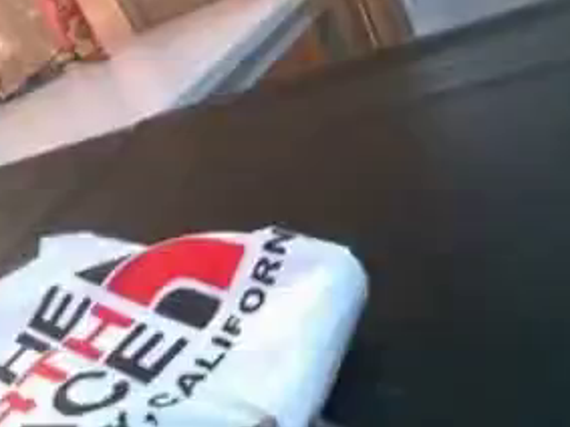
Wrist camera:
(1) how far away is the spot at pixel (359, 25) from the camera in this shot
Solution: 46.3 inches.
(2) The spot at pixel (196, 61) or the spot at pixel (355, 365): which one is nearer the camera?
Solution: The spot at pixel (355, 365).
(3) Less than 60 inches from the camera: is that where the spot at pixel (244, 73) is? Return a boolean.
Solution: True
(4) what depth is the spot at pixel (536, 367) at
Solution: 8.5 inches.
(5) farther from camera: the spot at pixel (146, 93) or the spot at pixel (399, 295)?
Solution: The spot at pixel (146, 93).
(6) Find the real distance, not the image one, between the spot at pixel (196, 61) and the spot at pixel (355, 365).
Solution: 29.7 inches.
